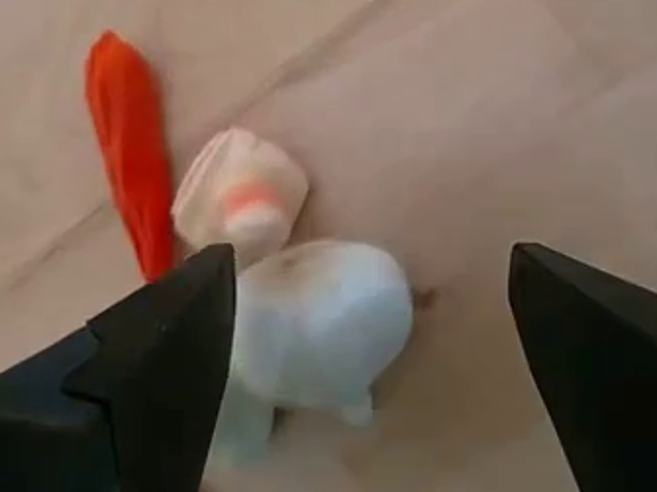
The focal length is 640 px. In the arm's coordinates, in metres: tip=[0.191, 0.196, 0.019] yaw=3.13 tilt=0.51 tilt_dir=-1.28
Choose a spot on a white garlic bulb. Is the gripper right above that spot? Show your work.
White garlic bulb: pixel (320, 328)
Where the gripper would land: (380, 281)
Error right in the image: about -0.012 m
Error up in the image: about -0.008 m
Image right, in the arm's axes = (cos(yaw), sin(yaw)) = (cos(3.13), sin(3.13)) = (-1.000, 0.012)
Image up, in the arm's axes = (-sin(yaw), cos(yaw)) = (-0.012, -1.000)
Move = error right * image right + error up * image up = -0.012 * (-1.000, 0.012) + (-0.008) * (-0.012, -1.000) = (0.012, 0.008) m
New position = tip + move = (0.191, 0.196) + (0.012, 0.008) = (0.203, 0.204) m
Distance to move = sqrt(0.012^2 + 0.008^2) = 0.014 m
Lined up (within 0.02 m)? 0.014 < 0.02, so yes
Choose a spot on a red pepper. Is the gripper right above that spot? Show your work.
Red pepper: pixel (132, 142)
Where the gripper would land: (380, 281)
Error right in the image: about -0.055 m
Error up in the image: about 0.031 m
Image right, in the arm's axes = (cos(yaw), sin(yaw)) = (cos(3.13), sin(3.13)) = (-1.000, 0.012)
Image up, in the arm's axes = (-sin(yaw), cos(yaw)) = (-0.012, -1.000)
Move = error right * image right + error up * image up = -0.055 * (-1.000, 0.012) + 0.031 * (-0.012, -1.000) = (0.055, -0.032) m
New position = tip + move = (0.191, 0.196) + (0.055, -0.032) = (0.246, 0.164) m
Distance to move = sqrt(0.055^2 + (-0.032)^2) = 0.064 m
Lined up (within 0.02 m)? 0.064 >= 0.02, so no
